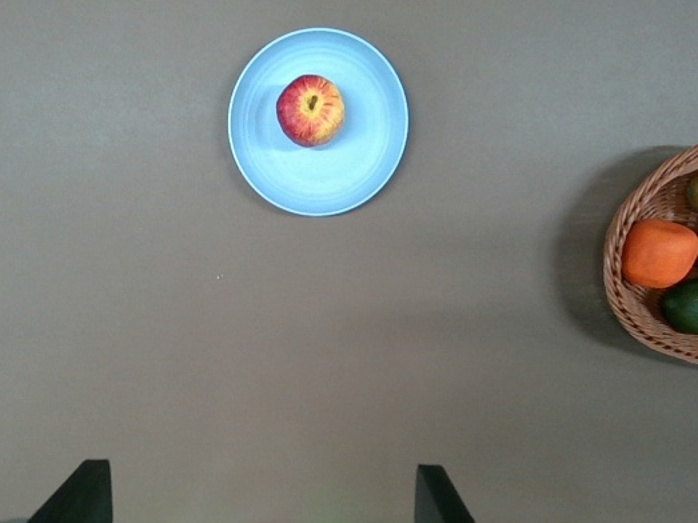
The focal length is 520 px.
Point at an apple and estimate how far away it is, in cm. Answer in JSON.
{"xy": [311, 110], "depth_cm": 52.9}
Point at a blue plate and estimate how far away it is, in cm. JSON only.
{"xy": [328, 179], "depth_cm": 60.0}
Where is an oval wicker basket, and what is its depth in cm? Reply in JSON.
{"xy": [661, 194], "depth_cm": 58.1}
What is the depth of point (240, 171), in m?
0.580
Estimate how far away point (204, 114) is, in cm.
59.3
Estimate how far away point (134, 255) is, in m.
0.636
